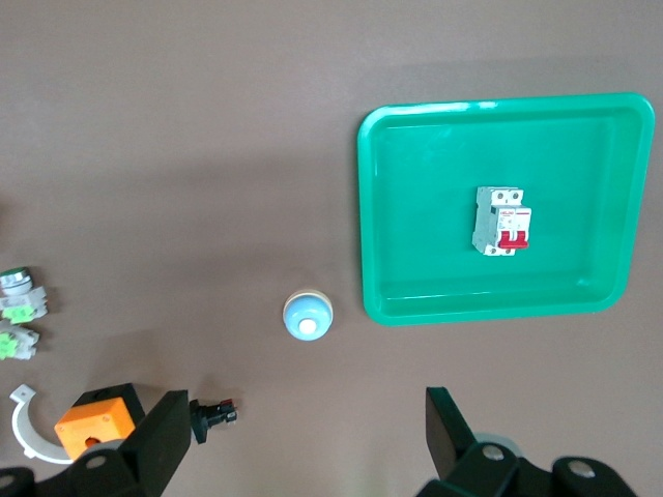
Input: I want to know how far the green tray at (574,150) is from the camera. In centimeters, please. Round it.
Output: 48 centimeters
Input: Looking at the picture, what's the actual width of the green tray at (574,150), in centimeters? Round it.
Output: 34 centimeters
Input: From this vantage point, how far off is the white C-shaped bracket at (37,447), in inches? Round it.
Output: 22 inches
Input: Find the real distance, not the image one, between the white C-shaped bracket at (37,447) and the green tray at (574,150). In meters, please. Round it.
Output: 0.82 meters
